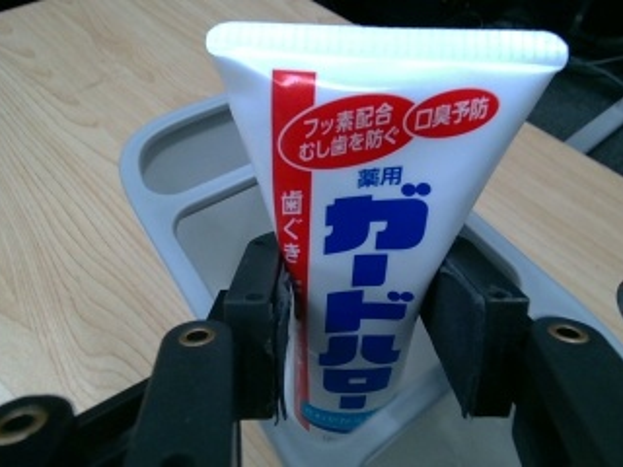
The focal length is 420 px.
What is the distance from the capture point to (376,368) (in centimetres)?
9.7

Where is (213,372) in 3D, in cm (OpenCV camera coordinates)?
(-1.4, 2.0, 6.0)

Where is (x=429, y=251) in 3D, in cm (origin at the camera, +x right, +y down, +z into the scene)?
(2.2, 0.3, 7.8)

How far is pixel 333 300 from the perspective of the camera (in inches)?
3.34

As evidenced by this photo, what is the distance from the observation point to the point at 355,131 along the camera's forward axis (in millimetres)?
61

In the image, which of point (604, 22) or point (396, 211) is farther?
point (604, 22)

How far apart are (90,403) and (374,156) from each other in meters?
0.19

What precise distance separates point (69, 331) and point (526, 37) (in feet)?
0.76

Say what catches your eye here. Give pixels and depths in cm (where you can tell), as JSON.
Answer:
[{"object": "white toothpaste tube", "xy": [376, 195], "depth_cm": 6.9}, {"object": "grey holder", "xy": [201, 224]}]

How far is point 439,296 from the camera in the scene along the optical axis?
86 millimetres

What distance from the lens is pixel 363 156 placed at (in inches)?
2.54

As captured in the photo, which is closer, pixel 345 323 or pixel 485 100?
pixel 485 100

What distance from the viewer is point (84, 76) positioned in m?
0.34

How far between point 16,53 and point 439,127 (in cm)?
42.0

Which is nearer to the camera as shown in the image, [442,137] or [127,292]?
[442,137]

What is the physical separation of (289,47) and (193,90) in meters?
0.30

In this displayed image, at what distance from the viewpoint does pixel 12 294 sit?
0.743 ft

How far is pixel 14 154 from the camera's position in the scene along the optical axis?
288mm
